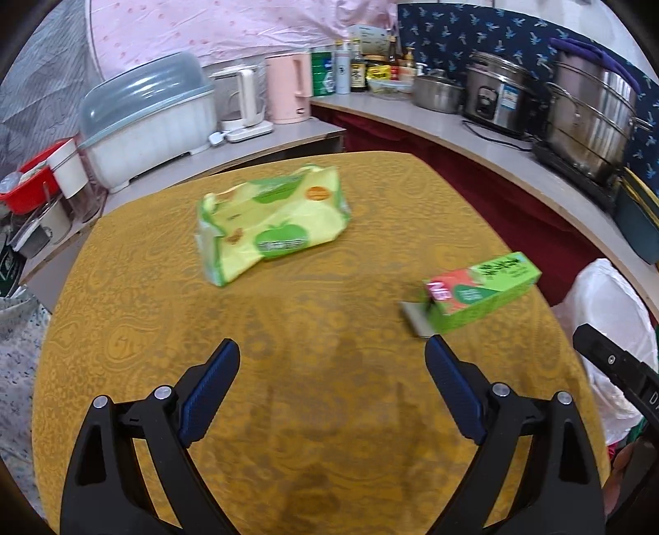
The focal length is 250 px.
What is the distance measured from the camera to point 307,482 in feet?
0.412

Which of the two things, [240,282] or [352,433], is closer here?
[352,433]

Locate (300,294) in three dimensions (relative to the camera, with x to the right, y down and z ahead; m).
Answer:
(-0.027, 0.025, 0.232)

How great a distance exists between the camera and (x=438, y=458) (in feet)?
0.429

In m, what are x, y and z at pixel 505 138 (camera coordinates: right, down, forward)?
(0.526, -0.389, 0.556)

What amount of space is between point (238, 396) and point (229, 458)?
0.052m

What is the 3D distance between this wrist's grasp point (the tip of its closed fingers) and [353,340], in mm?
76

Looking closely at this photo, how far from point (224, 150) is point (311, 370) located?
1.975 ft

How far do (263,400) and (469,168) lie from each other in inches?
24.62

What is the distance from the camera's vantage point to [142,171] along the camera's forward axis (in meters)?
0.497

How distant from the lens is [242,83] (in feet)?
1.634

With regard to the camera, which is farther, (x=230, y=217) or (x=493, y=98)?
(x=493, y=98)

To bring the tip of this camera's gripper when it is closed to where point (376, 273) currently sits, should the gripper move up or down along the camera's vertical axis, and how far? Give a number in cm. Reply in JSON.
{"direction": "up", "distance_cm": 2.9}

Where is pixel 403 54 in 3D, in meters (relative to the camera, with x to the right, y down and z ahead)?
(0.318, -0.932, 0.787)

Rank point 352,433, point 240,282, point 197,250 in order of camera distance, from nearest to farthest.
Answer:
point 352,433 → point 240,282 → point 197,250

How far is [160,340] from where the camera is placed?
198mm

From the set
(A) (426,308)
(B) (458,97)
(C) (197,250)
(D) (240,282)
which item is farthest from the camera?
(B) (458,97)

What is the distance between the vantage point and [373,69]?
0.793m

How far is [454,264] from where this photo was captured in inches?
10.04

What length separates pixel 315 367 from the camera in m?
0.186

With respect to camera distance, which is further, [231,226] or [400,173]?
[400,173]

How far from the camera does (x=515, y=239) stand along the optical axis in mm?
501

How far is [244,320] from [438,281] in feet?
0.570

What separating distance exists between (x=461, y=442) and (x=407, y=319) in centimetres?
11.7

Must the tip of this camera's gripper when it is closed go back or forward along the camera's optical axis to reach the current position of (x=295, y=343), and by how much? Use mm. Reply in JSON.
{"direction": "forward", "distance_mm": 69}

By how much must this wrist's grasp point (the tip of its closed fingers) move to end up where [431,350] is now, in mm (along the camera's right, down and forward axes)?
(45, 3, -28)

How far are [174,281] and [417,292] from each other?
10.17 inches
